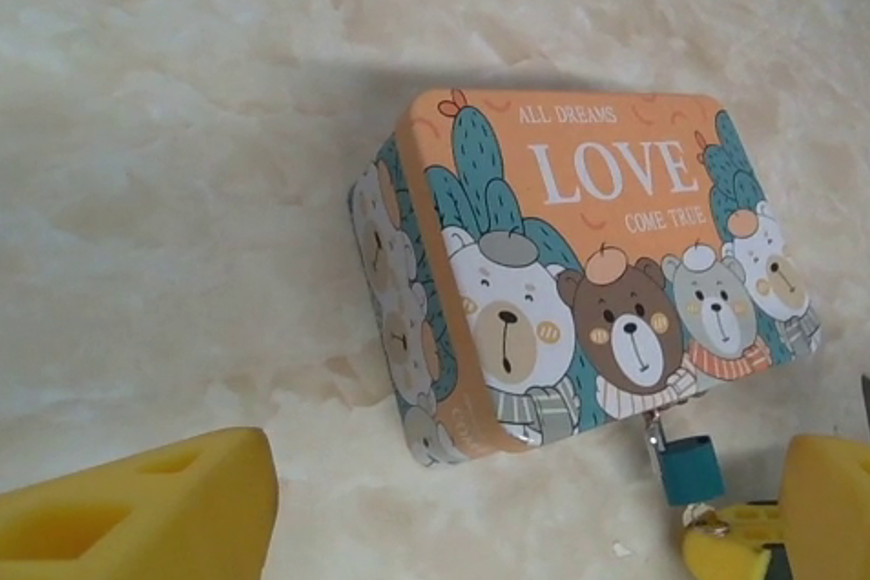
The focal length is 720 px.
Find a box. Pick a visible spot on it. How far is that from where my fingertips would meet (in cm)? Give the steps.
Where the fingertips would meet: pixel (528, 470), depth ≈ 9.4 cm
Box: pixel (573, 252), depth ≈ 26.1 cm
Ahead = object depth - fingertip depth = 26.1 - 9.4 = 16.7 cm
Right of the fingertips ≈ 1.8 cm
Down from the fingertips ≈ -1.8 cm
Total distance = √(ahead² + right² + down²) = √(16.7² + 1.8² + (-1.8)²) = 16.9 cm
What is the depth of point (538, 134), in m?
0.277
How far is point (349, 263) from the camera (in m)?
0.294
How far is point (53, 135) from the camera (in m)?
0.255
